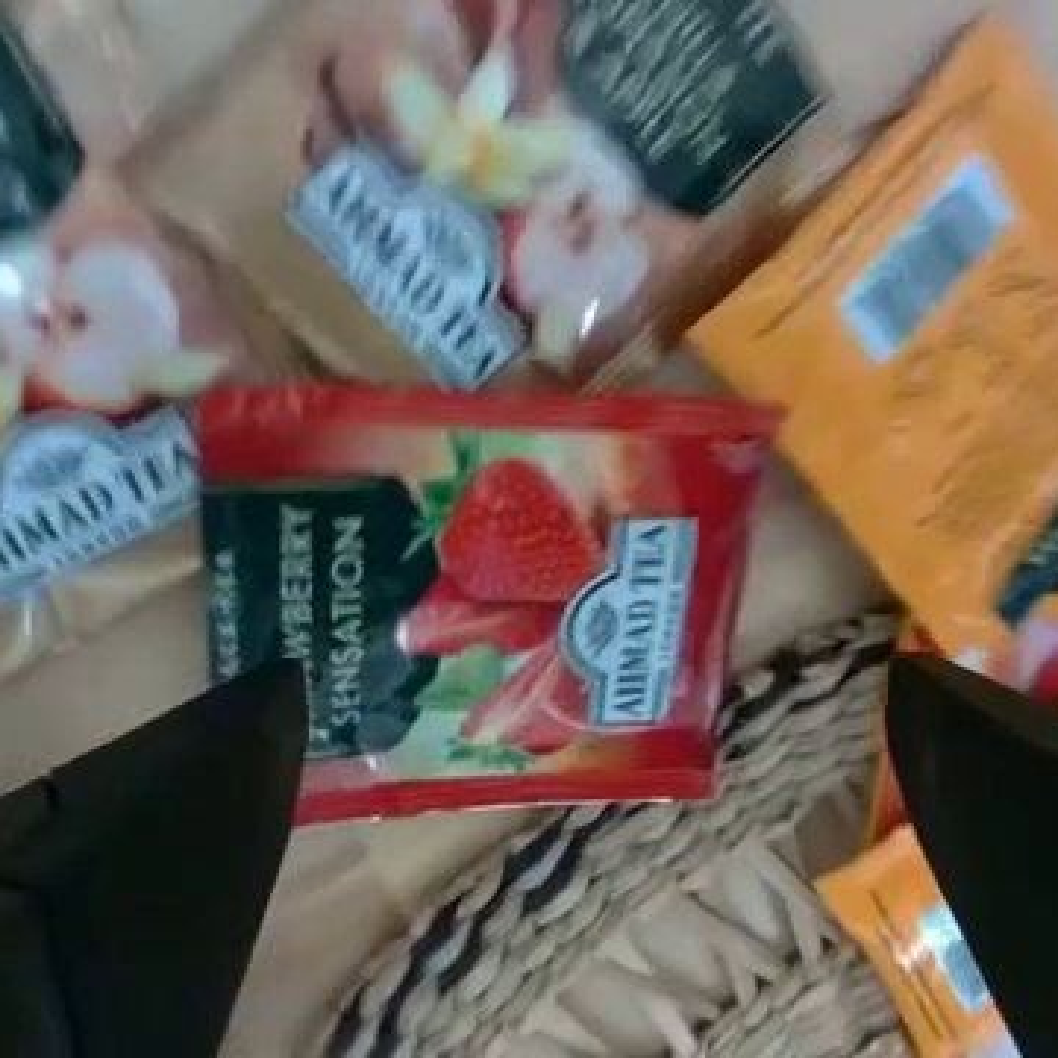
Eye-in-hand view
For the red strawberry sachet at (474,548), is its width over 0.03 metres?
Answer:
yep
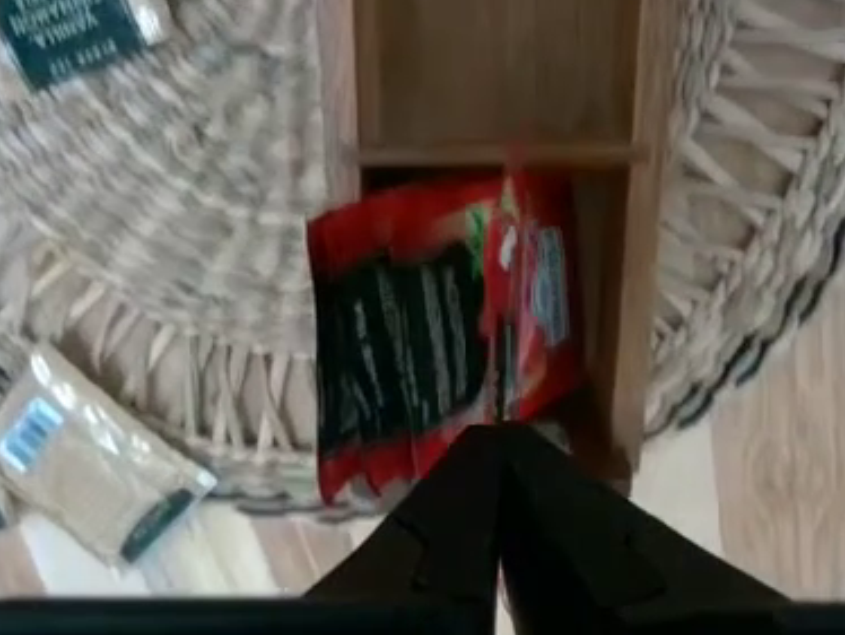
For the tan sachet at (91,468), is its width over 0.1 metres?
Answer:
nope
